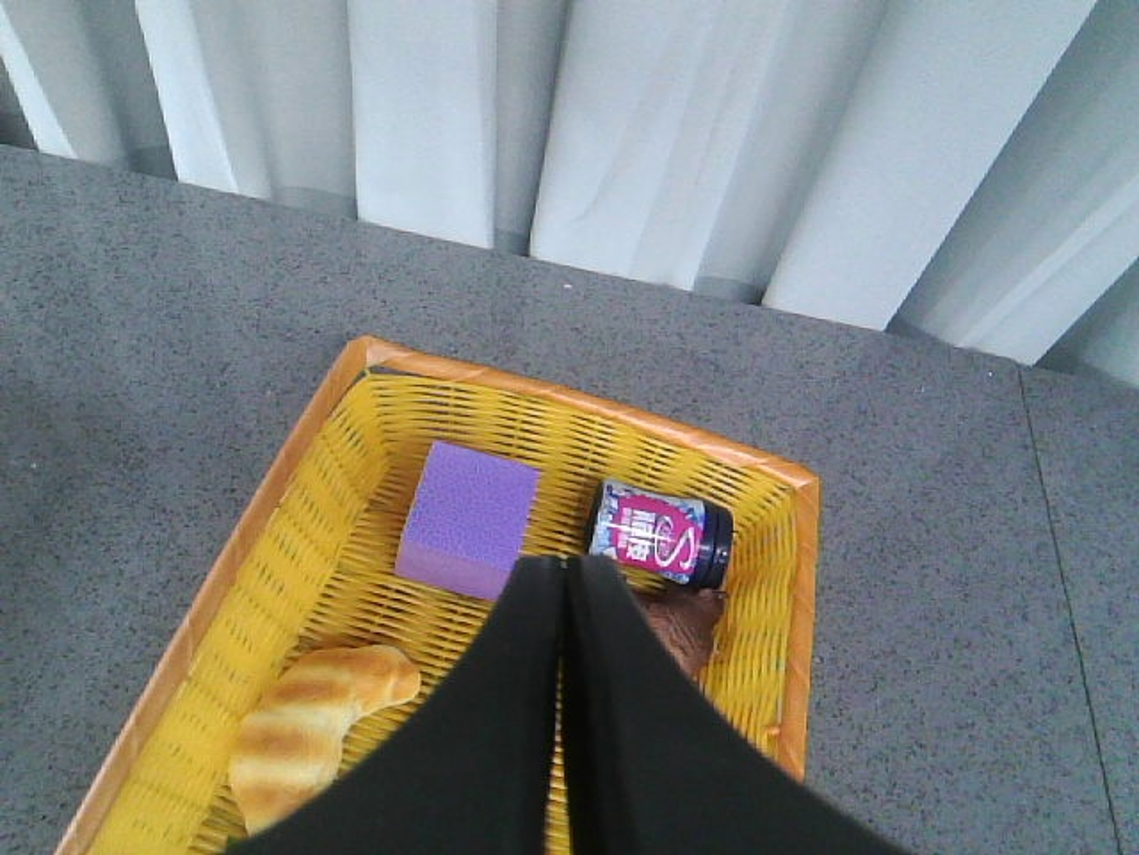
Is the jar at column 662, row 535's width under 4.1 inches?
yes

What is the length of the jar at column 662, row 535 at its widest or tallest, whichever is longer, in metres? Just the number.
0.079

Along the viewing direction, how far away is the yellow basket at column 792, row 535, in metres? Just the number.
0.493

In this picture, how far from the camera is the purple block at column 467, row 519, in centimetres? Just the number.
45.2

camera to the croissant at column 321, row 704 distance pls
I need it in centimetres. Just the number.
41.1

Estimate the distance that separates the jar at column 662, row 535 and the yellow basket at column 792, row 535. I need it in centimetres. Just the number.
7.4

